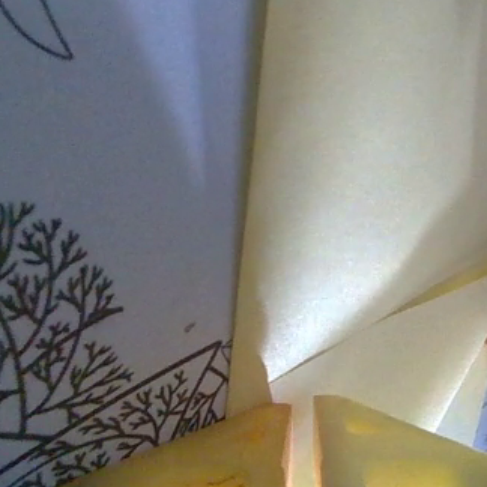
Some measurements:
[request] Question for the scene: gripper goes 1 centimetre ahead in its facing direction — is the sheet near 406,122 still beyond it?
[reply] yes
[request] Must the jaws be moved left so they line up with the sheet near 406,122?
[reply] no
